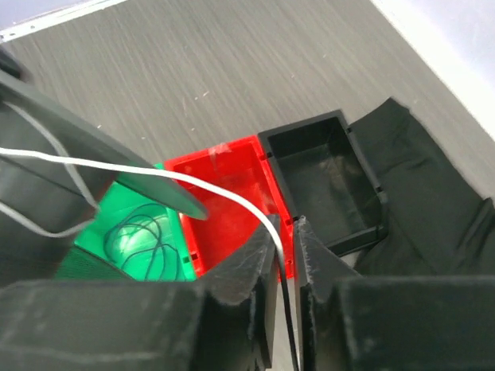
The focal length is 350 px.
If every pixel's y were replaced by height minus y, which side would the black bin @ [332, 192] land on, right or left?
right
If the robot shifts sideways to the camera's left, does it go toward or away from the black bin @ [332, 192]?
away from
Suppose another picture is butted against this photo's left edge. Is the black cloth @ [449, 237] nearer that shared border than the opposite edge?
no
